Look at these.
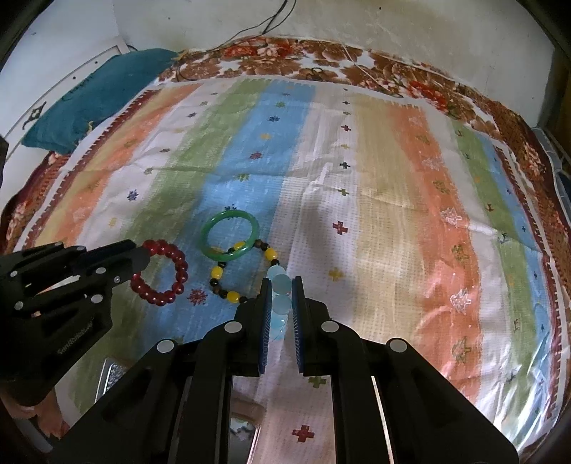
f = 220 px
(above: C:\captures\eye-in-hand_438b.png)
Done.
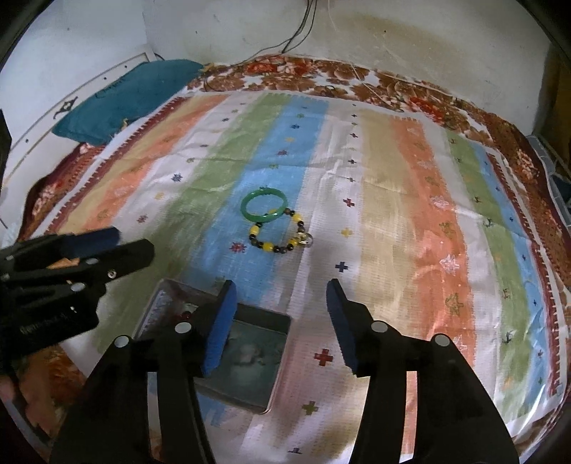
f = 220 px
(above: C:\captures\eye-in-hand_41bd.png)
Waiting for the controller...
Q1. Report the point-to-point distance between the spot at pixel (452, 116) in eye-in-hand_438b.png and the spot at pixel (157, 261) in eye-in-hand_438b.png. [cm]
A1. 79.0 cm

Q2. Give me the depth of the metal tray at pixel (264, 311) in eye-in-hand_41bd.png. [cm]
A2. 18.3 cm

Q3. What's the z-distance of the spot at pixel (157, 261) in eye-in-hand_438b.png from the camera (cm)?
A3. 23.9 cm

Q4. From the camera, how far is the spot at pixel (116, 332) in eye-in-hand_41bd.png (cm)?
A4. 20.4 cm

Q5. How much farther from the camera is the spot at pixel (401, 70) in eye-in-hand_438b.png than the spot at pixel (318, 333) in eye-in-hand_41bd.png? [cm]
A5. 28.5 cm

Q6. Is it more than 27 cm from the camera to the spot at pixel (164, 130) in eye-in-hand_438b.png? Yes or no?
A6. yes

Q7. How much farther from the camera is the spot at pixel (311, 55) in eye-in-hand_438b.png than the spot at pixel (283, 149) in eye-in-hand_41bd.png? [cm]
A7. 14.4 cm

